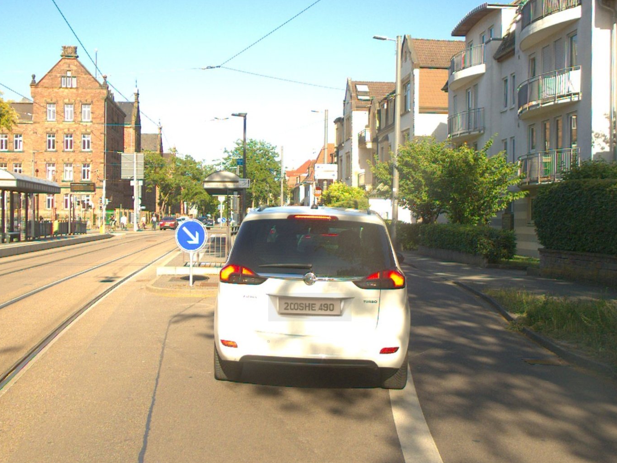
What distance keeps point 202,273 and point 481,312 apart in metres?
7.30

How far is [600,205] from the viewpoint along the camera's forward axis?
53.5 ft

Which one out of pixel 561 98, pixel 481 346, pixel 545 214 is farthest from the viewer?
pixel 561 98

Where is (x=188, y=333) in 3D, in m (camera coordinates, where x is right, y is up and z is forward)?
(-1.59, -1.29, 9.65)

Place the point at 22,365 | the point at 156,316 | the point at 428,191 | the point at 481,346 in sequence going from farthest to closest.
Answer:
the point at 428,191 > the point at 156,316 > the point at 481,346 > the point at 22,365

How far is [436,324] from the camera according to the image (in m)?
11.3

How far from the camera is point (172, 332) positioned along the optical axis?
32.0 ft

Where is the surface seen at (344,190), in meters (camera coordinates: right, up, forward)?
(2.90, 3.15, 59.79)

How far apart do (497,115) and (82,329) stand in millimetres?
28428

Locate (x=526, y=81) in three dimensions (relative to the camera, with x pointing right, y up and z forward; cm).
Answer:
(907, 595, 3073)

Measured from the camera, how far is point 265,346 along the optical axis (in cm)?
622

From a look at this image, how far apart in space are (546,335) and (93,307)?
24.2 ft

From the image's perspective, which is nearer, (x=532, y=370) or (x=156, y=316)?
(x=532, y=370)

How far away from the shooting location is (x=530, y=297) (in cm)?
1346

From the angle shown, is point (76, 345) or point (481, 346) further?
point (481, 346)

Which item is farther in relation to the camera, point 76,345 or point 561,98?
point 561,98

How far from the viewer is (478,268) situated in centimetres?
2303

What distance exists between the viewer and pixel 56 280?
689 inches

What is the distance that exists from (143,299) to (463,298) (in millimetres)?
6415

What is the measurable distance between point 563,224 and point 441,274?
425 cm

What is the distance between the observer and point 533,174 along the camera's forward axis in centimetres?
2821

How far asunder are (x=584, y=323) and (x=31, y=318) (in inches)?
316

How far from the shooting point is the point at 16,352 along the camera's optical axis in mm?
8326
